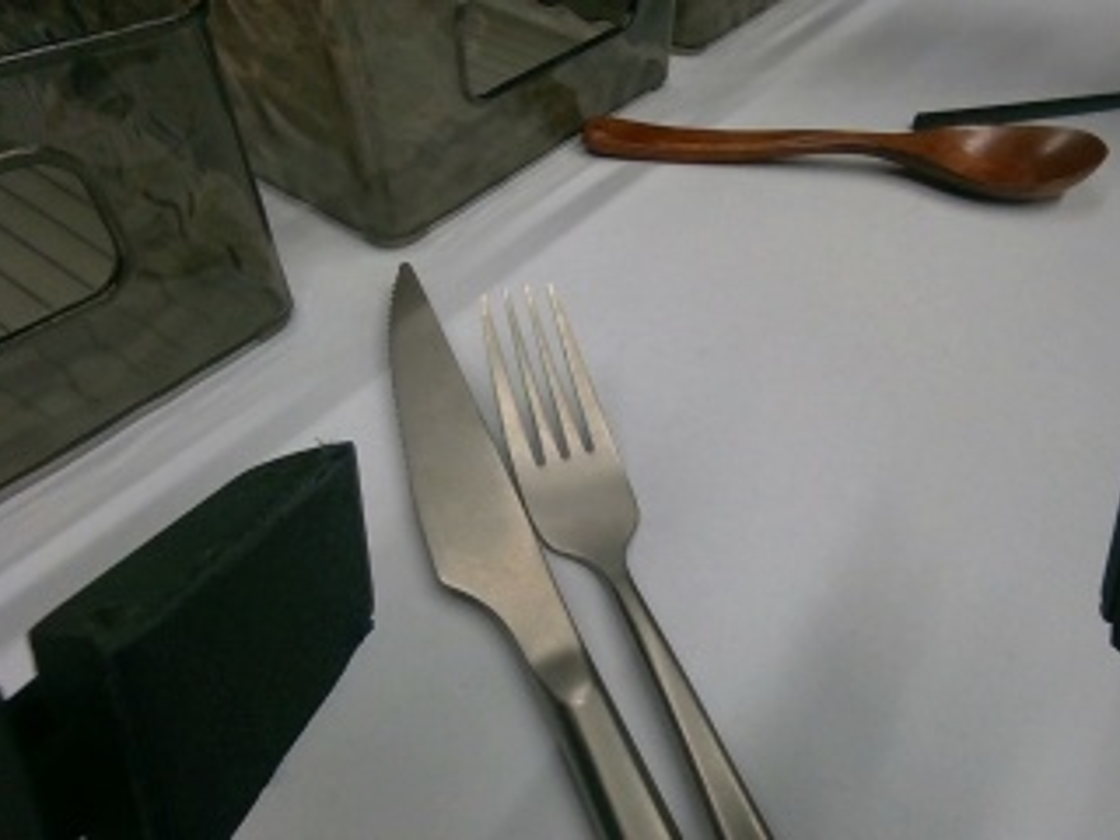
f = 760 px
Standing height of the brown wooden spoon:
17 millimetres.
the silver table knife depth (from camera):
157 millimetres.
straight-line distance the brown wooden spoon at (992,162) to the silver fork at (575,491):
192 millimetres.
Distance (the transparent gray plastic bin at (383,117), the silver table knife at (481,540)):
114 millimetres.
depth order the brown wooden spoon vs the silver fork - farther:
The brown wooden spoon.
